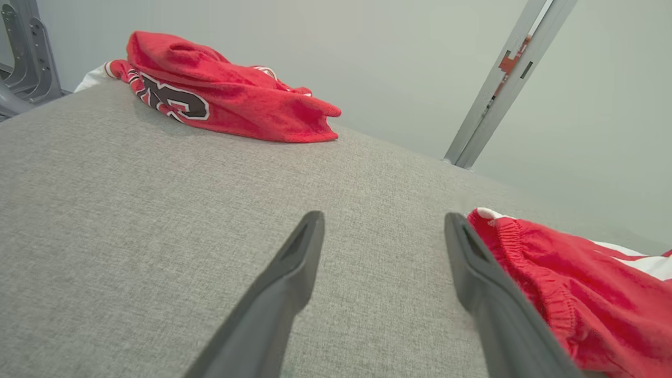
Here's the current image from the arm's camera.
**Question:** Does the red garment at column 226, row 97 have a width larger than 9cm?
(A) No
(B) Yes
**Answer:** (A) No

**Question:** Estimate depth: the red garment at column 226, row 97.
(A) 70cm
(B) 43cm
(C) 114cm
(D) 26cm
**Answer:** (D) 26cm

